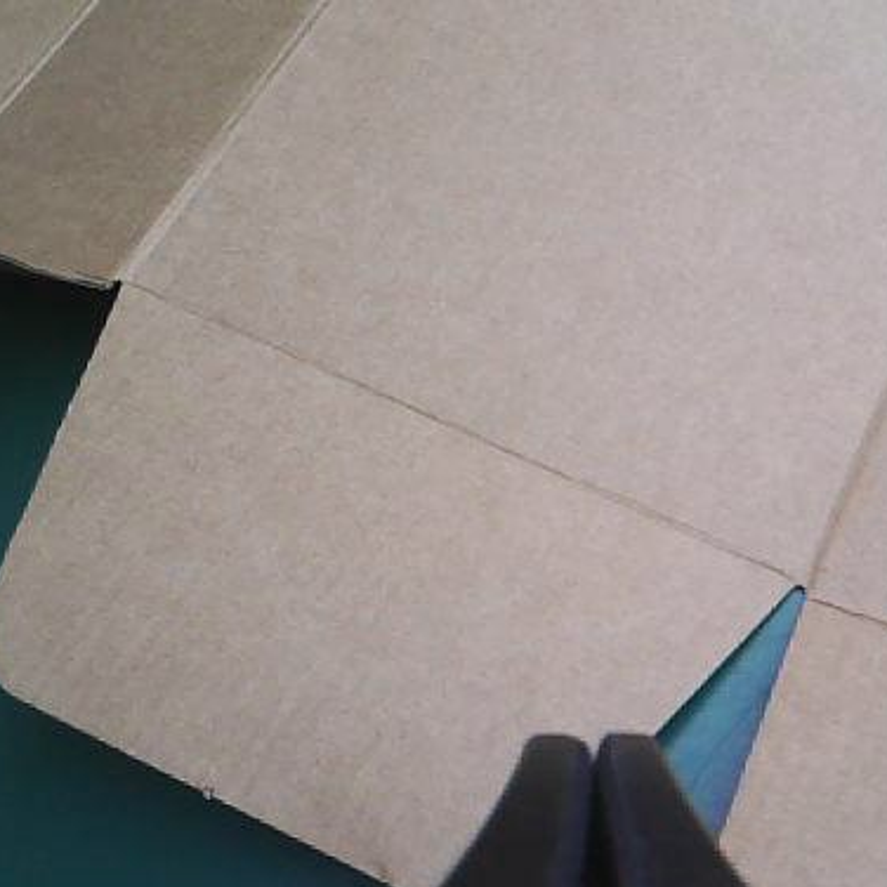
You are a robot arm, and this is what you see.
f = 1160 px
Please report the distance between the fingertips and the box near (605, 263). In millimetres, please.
It measures 198 millimetres.
